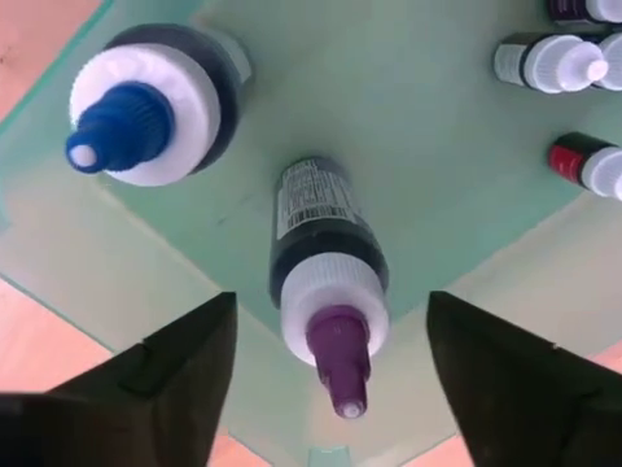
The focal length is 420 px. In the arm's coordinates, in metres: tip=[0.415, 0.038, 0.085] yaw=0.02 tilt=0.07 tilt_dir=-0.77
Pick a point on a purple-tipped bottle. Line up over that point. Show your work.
Purple-tipped bottle: pixel (325, 292)
Going straight down, the gripper lands at: (332, 311)
Error right in the image: about -0.003 m
Error up in the image: about 0.010 m
Image right, in the arm's axes = (cos(yaw), sin(yaw)) = (cos(0.02), sin(0.02)) = (1.000, 0.020)
Image up, in the arm's axes = (-sin(yaw), cos(yaw)) = (-0.020, 1.000)
Move = error right * image right + error up * image up = -0.003 * (1.000, 0.020) + 0.010 * (-0.020, 1.000) = (-0.003, 0.010) m
Target = tip + move = (0.415, 0.038) + (-0.003, 0.010) = (0.412, 0.048) m
Distance to move = sqrt((-0.003)^2 + 0.010^2) = 0.010 m
Lined up already (within 0.02 m)? 0.010 < 0.02, so yes
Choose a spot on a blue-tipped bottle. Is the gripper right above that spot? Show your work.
Blue-tipped bottle: pixel (141, 104)
Going straight down, the gripper lands at: (332, 311)
Error right in the image: about -0.037 m
Error up in the image: about 0.054 m
Image right, in the arm's axes = (cos(yaw), sin(yaw)) = (cos(0.02), sin(0.02)) = (1.000, 0.020)
Image up, in the arm's axes = (-sin(yaw), cos(yaw)) = (-0.020, 1.000)
Move = error right * image right + error up * image up = -0.037 * (1.000, 0.020) + 0.054 * (-0.020, 1.000) = (-0.038, 0.053) m
Target = tip + move = (0.415, 0.038) + (-0.038, 0.053) = (0.377, 0.091) m
Distance to move = sqrt((-0.038)^2 + 0.053^2) = 0.065 m
Lined up (within 0.02 m)? 0.065 >= 0.02, so no
